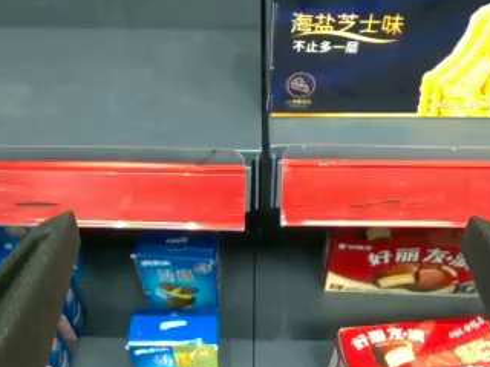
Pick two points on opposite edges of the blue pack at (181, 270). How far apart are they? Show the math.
Real span ~ 9.0 cm
Opposite edges: (138, 270), (218, 270)
Span in the image = 218 - 138 = 80 px
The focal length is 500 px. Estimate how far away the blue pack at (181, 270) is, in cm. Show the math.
Distance = focal length * real span / span in the image = 500 * 9.0 / 80 = 56.2 cm
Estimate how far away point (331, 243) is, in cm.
59.4
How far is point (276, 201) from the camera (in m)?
0.275
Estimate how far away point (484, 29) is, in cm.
24.1
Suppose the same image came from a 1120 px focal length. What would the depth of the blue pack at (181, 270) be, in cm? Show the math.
Distance = focal length * real span / span in the image = 1120 * 9.0 / 80 = 126.0 cm
